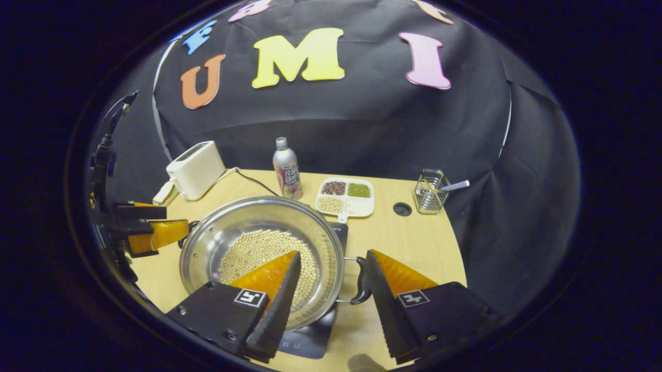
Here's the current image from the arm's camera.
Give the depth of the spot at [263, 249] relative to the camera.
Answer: 0.261 meters from the camera.
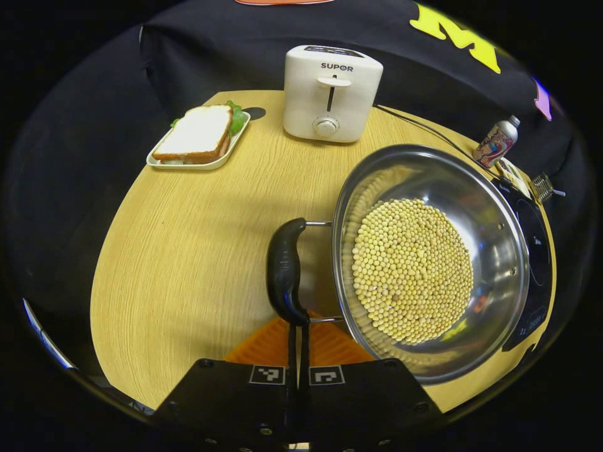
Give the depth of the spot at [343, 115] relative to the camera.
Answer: 0.225 meters from the camera.
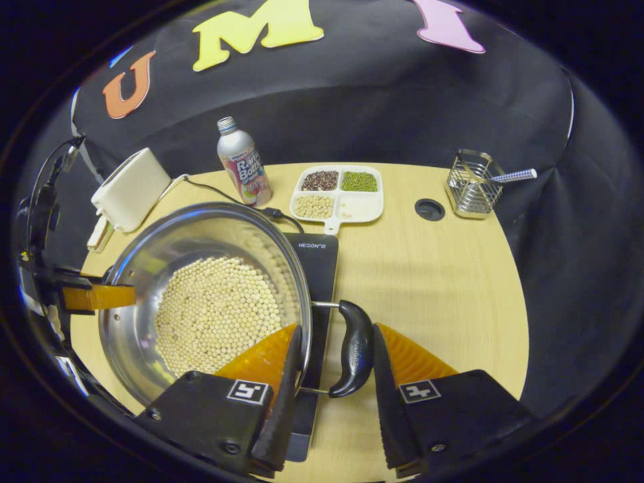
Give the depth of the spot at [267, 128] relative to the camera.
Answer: 0.469 meters from the camera.
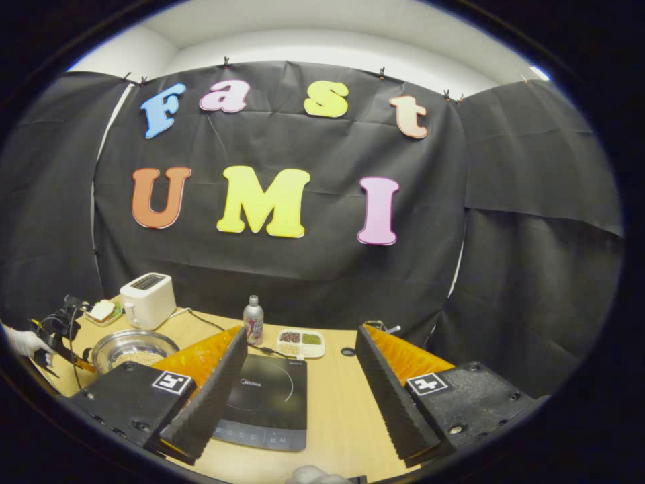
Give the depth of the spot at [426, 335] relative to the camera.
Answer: 0.895 meters from the camera.
